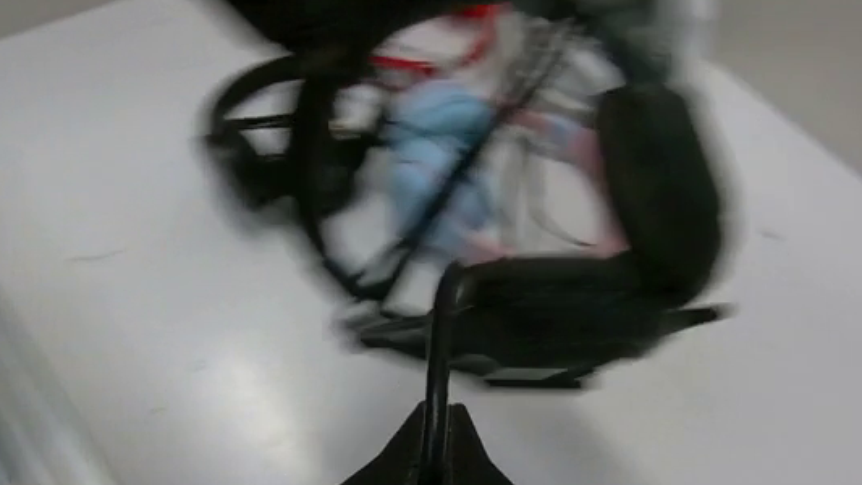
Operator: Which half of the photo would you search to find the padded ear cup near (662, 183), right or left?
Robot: Right
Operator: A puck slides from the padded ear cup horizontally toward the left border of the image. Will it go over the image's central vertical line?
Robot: Yes
